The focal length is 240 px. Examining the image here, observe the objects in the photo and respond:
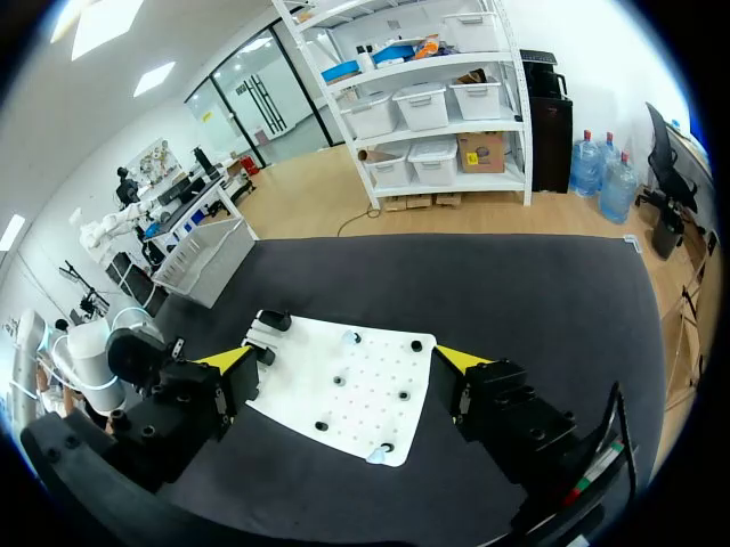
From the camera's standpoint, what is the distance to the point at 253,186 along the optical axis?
142.16 inches

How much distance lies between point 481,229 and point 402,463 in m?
1.442

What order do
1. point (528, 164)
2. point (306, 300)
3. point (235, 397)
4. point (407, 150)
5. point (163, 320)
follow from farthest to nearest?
point (407, 150) → point (528, 164) → point (163, 320) → point (306, 300) → point (235, 397)

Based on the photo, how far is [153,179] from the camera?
3.081m

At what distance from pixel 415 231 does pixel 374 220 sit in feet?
1.193

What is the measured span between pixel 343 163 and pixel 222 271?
2.628 metres

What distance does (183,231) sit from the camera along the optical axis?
4.965 feet

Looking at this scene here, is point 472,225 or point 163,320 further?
point 472,225

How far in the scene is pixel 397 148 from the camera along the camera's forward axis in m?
1.579

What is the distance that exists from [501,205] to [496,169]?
0.840ft

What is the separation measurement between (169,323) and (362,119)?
142.5 cm

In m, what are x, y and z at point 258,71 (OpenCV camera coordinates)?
(-1.466, -3.091, 2.672)

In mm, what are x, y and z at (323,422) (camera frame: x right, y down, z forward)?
(-32, 182, 237)

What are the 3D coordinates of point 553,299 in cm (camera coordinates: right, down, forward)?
(25.4, 4.2, 22.2)

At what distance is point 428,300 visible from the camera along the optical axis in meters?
0.304

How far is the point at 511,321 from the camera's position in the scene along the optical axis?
0.234m

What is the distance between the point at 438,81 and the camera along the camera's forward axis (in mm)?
1174

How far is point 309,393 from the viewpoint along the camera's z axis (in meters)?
0.269

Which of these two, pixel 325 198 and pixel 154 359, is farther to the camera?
pixel 325 198

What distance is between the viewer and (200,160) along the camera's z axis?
284.4cm

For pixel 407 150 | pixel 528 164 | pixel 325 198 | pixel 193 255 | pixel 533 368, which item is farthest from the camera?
pixel 325 198

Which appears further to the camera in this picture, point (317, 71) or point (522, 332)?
point (317, 71)

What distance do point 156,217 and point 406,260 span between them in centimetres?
239.8
